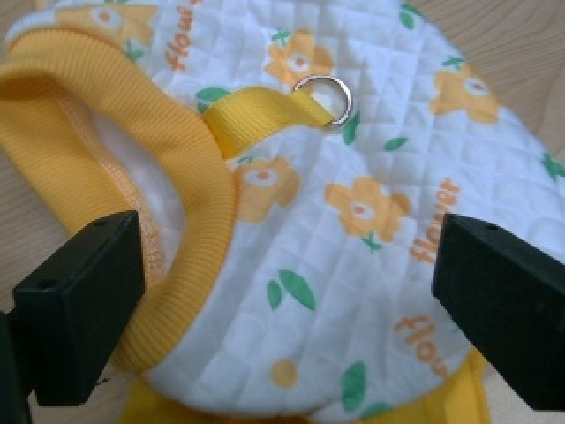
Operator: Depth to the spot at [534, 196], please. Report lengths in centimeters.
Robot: The spot at [534, 196] sits about 12.6 cm away.
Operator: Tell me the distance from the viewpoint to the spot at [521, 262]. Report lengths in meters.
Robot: Around 0.073 m.
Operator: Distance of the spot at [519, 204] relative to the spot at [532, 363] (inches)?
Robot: 2.8 in
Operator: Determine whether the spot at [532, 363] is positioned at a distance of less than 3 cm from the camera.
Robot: no
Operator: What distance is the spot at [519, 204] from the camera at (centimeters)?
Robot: Its depth is about 12.6 cm.
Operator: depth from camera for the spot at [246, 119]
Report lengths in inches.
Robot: Approximately 5.1 in.
